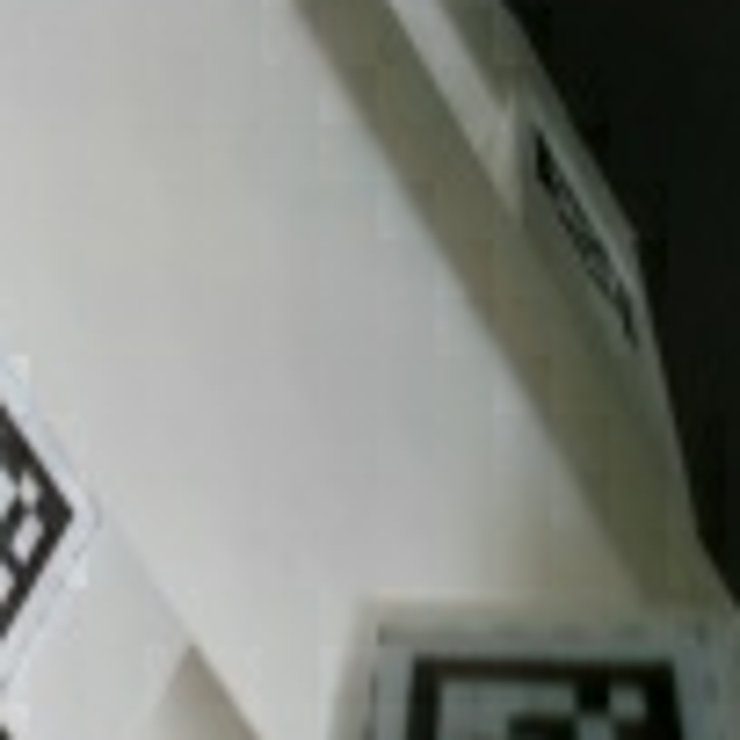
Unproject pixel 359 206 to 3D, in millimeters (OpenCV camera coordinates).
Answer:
(-1, -7, 91)

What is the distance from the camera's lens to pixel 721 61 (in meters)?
0.19

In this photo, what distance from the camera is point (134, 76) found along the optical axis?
90 mm

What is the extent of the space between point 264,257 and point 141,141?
0.035ft

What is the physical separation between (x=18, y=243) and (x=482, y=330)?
0.122ft

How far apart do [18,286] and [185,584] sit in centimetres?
1.9

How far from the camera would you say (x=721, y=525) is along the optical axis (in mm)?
200

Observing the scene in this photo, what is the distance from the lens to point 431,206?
0.308 feet

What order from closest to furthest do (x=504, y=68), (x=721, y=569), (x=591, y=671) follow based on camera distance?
(x=591, y=671)
(x=504, y=68)
(x=721, y=569)

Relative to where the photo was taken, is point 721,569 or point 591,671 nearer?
point 591,671

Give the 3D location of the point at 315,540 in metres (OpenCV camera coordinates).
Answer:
(-0.005, 0.008, 0.096)

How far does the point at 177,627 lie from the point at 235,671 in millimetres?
79

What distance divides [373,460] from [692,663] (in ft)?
0.09

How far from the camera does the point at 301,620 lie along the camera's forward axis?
0.321ft

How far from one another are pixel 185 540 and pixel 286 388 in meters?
0.01

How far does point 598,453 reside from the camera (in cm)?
10.4

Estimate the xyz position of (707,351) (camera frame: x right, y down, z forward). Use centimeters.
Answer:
(5.8, -0.2, 19.5)

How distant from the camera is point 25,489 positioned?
172 mm

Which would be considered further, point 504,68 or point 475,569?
point 504,68

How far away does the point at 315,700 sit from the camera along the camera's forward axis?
9.9cm

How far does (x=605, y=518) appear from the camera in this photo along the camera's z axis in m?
0.10

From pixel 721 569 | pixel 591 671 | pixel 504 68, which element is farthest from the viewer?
pixel 721 569
